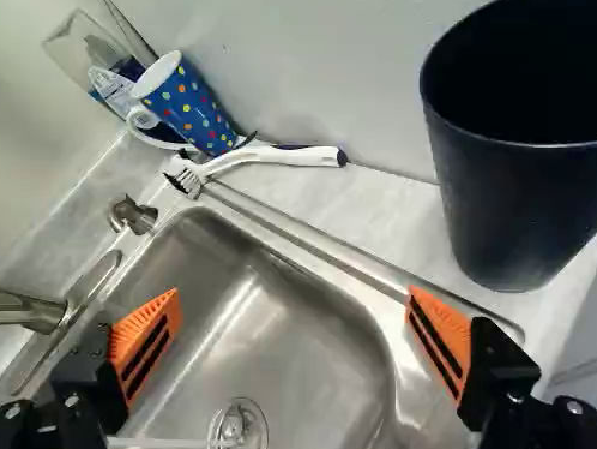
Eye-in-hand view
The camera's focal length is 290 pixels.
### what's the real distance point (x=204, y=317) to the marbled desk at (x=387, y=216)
around 0.411 m

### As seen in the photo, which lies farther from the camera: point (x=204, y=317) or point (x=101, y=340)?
point (x=204, y=317)

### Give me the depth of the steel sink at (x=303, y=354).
around 0.464 m

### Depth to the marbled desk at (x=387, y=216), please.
around 0.284 m

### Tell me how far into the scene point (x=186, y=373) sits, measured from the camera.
around 0.527 m

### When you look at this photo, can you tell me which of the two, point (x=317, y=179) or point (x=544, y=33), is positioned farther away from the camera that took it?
point (x=317, y=179)

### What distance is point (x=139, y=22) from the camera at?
around 0.389 m

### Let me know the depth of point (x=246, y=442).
around 0.443 m

